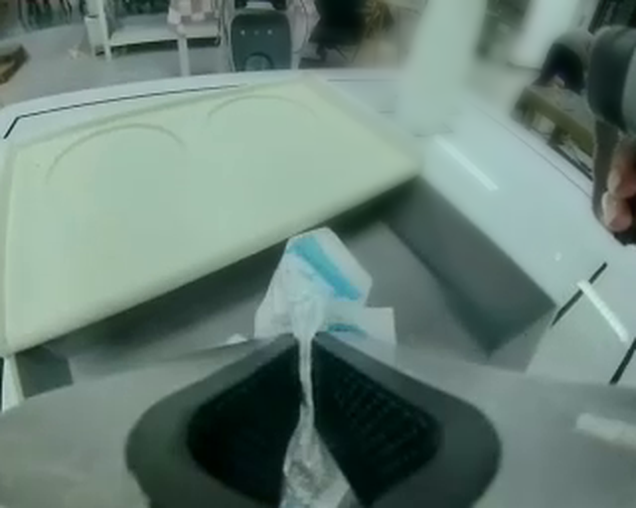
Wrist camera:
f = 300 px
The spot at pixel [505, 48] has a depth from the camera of 331.9 cm.
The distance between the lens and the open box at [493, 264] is 18.2 cm.
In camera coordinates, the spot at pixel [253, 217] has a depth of 13.8 cm.
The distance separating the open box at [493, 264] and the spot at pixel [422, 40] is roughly 25.5 cm.
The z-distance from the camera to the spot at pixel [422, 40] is 27.0 cm.
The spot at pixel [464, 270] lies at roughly 20.5 cm from the camera.
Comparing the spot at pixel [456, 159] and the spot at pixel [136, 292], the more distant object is the spot at pixel [456, 159].
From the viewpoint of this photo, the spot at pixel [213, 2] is 117.3 cm away.
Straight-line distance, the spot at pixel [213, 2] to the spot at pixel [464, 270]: 176.4 cm.
